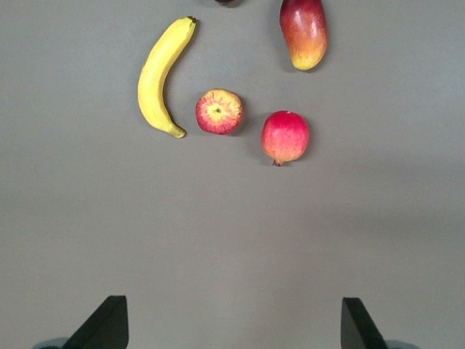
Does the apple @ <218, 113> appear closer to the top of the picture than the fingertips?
yes
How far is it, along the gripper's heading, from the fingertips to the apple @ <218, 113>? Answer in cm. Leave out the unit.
39.9
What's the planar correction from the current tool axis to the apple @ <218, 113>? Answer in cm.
left 4.8 and up 12.7
